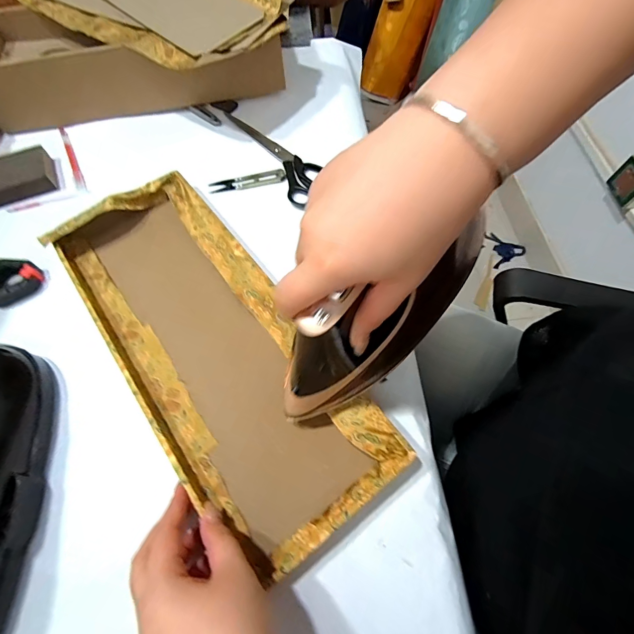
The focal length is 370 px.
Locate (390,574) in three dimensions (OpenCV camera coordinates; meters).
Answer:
(0.060, 0.209, 0.298)

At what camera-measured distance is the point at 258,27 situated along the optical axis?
0.467m

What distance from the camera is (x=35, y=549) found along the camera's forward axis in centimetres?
30.4

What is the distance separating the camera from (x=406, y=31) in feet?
4.544

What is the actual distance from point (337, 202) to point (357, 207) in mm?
12

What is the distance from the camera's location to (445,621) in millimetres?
284

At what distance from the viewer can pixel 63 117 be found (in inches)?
22.04

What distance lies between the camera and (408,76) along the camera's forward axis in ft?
5.071

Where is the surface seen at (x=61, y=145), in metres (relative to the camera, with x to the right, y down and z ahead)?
(-0.375, -0.252, 0.539)

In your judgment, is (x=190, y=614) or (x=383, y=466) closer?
(x=190, y=614)

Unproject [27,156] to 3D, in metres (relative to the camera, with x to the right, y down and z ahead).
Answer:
(-0.396, -0.219, 0.501)

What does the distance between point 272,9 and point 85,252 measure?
1.287 ft

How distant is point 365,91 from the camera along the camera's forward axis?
164.7 centimetres

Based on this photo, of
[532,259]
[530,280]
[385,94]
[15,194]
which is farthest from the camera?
[385,94]

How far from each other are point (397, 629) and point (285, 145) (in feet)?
1.927

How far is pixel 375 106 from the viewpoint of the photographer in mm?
1678

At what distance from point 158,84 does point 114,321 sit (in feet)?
1.214

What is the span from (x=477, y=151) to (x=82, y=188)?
524 millimetres

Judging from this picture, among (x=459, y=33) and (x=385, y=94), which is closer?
(x=459, y=33)

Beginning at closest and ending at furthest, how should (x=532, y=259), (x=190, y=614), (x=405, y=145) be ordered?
(x=405, y=145)
(x=190, y=614)
(x=532, y=259)

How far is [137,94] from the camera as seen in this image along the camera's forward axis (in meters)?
0.548

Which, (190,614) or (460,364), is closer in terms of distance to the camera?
(190,614)

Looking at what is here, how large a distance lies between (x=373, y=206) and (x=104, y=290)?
0.352 m
